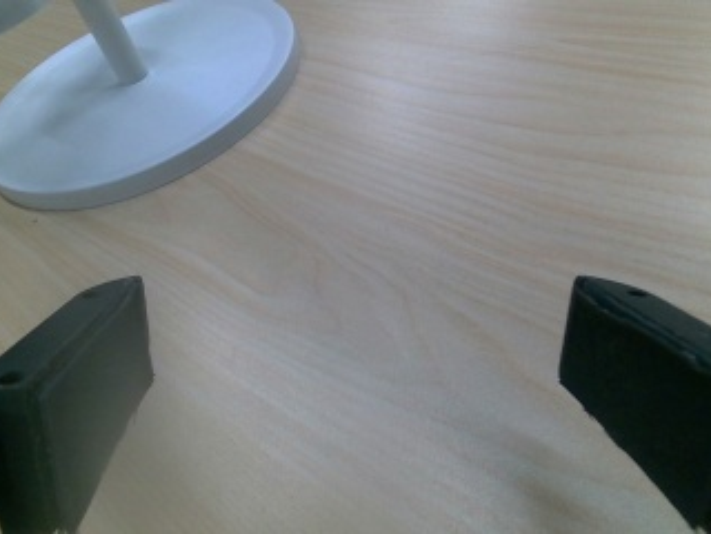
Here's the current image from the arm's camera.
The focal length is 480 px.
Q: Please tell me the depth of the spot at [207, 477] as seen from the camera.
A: I'd estimate 14.1cm.
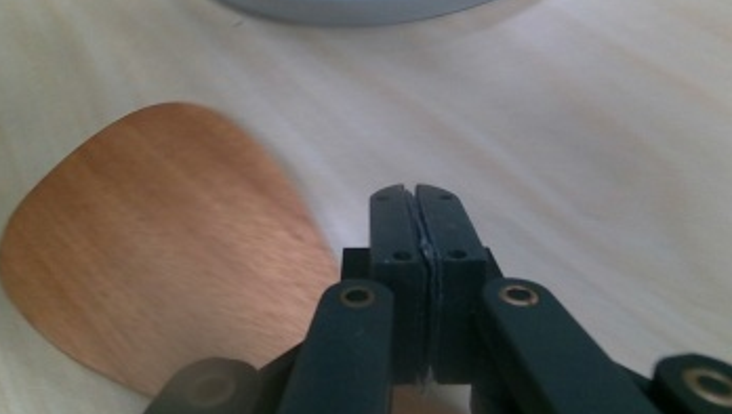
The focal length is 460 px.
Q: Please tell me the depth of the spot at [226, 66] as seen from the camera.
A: I'd estimate 16.7cm.
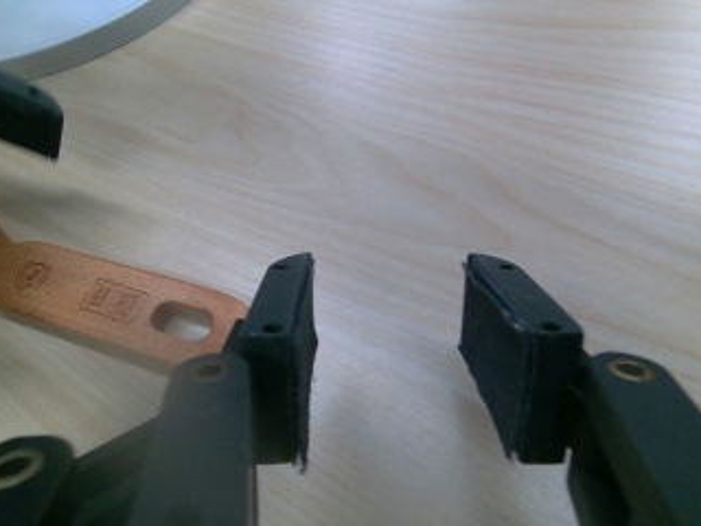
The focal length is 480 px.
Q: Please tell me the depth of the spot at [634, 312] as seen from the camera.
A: I'd estimate 12.4cm.
